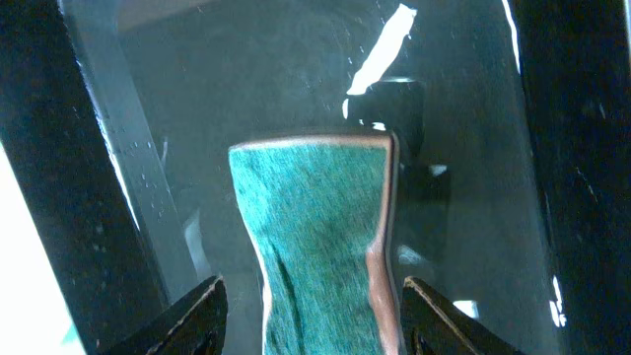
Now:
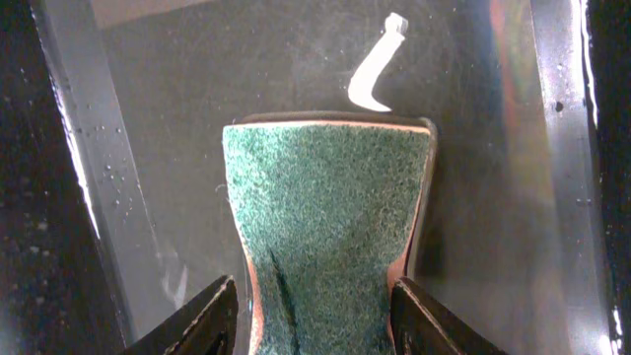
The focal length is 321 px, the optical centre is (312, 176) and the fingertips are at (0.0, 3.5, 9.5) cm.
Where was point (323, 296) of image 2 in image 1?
[312, 276]
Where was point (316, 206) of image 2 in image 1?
[302, 209]
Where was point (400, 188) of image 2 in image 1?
[366, 192]
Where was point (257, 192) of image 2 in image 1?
[258, 200]
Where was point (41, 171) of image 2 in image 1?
[95, 187]
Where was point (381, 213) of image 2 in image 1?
[352, 212]
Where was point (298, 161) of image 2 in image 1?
[286, 175]
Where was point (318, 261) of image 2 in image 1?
[306, 250]
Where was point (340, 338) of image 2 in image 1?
[327, 307]
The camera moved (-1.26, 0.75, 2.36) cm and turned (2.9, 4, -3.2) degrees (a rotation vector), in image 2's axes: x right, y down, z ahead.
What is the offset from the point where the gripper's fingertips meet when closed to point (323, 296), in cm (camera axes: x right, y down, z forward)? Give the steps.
Same point in image 1: (312, 276)
Lens distortion: small
Without the rotation = (312, 276) rotated by (-2.9, -4, 3.2) degrees = (283, 294)
Disparity in x = 283 − 323 = -40 px
Pixels from centre = 283 − 312 = -29 px
Depth = (focal length × move right − pixels from centre × move ahead) / disparity = (321 × (-1.26) − (-29) × 2.36) / (-40) = (-404.46 − (-68.44)) / (-40) = -336.02 / (-40) = 8.4 cm
Right of the camera = (x − centre x) × depth / focal length = (323 − 312) × 8.4 / 321 = 0.3 cm
Down from the camera = (y − centre y) × depth / focal length = (296 − 176) × 8.4 / 321 = 3.1 cm
Offset = (right, down, depth) − fingertips = (0.3, 3.1, 8.4) − (0.0, 3.5, 9.5) = (0.3, -0.4, -1.1) cm
Between the fingers? yes
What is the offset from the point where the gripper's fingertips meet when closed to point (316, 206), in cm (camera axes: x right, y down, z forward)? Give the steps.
Same point in image 1: (302, 209)
Lens distortion: small
Without the rotation = (302, 209) rotated by (-2.9, -4, 3.2) degrees = (277, 224)
Disparity in x = 277 − 316 = -39 px
Pixels from centre = 277 − 312 = -35 px
Depth = (focal length × move right − pixels from centre × move ahead) / disparity = (321 × (-1.26) − (-35) × 2.36) / (-39) = (-404.46 − (-82.6)) / (-39) = -321.86 / (-39) = 8.3 cm
Right of the camera = (x − centre x) × depth / focal length = (316 − 312) × 8.3 / 321 = 0.1 cm
Down from the camera = (y − centre y) × depth / focal length = (206 − 176) × 8.3 / 321 = 0.8 cm
Offset = (right, down, depth) − fingertips = (0.1, 0.8, 8.3) − (0.0, 3.5, 9.5) = (0.1, -2.7, -1.2) cm
Between the fingers? no
